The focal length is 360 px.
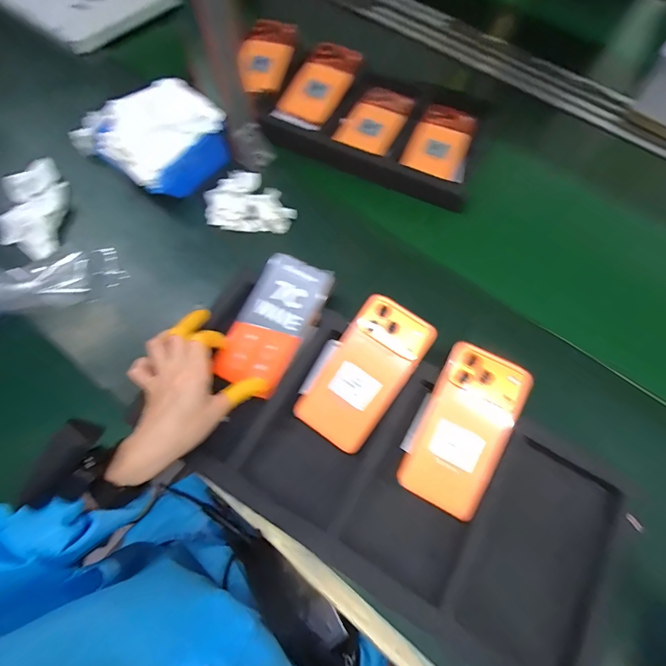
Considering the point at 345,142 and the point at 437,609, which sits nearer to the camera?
the point at 437,609

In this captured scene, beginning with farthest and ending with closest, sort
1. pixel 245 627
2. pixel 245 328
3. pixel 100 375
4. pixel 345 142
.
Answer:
pixel 345 142 > pixel 100 375 > pixel 245 328 > pixel 245 627

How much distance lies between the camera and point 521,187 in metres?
0.701

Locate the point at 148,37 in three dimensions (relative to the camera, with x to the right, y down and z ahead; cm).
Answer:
(-33.2, -53.2, 64.5)

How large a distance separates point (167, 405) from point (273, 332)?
5.31 inches

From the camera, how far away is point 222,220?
1.596 ft

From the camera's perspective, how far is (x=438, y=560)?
337 millimetres

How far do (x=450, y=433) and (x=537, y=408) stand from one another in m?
0.143

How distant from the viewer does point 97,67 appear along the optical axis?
0.624 metres

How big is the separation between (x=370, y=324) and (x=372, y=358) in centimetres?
3.7

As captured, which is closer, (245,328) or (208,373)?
(208,373)

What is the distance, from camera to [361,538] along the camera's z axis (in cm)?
34.1

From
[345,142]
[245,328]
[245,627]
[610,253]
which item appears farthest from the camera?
[610,253]

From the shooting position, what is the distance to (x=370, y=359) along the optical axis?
391mm

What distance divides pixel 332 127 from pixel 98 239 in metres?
0.378

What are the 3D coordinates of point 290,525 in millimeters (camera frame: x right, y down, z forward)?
(-40, 183, 340)

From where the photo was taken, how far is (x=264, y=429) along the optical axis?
0.376m

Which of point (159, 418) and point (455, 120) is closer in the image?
point (159, 418)

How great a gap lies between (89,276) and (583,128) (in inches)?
58.35

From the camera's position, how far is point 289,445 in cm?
37.3

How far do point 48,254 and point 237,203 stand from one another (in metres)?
0.261

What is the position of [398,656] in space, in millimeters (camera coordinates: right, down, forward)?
(60, 300, 332)

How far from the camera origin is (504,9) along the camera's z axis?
0.924 meters
